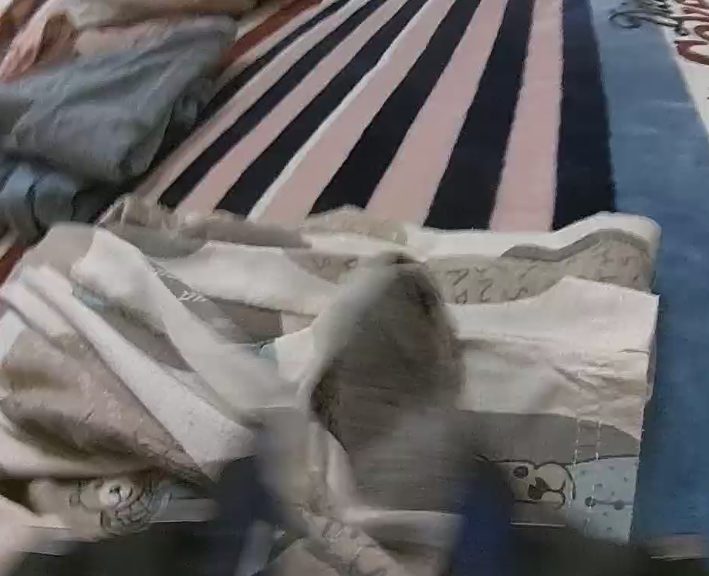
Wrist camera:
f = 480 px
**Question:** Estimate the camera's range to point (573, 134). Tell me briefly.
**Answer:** The scene depth at point (573, 134) is 10.0 in.

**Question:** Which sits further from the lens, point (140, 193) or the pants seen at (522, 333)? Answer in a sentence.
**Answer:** From the camera's viewpoint, the farther of the pants seen at (522, 333) and point (140, 193) is point (140, 193).

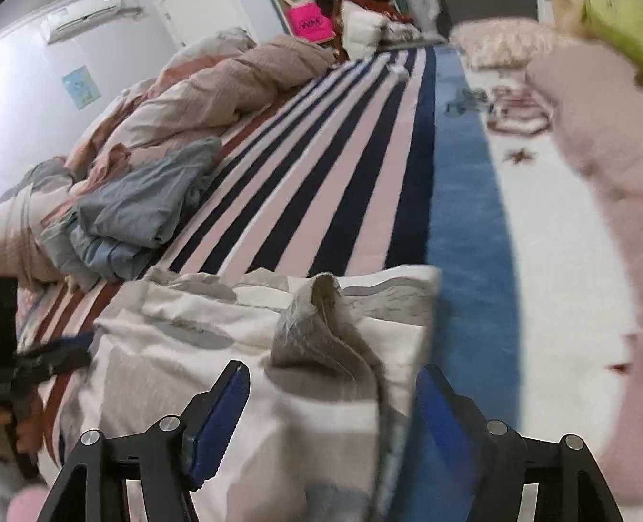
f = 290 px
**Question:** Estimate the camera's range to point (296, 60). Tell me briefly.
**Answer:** The scene depth at point (296, 60) is 30.2 in.

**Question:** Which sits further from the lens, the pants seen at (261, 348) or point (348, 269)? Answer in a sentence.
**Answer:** From the camera's viewpoint, the farther of point (348, 269) and the pants seen at (261, 348) is point (348, 269).

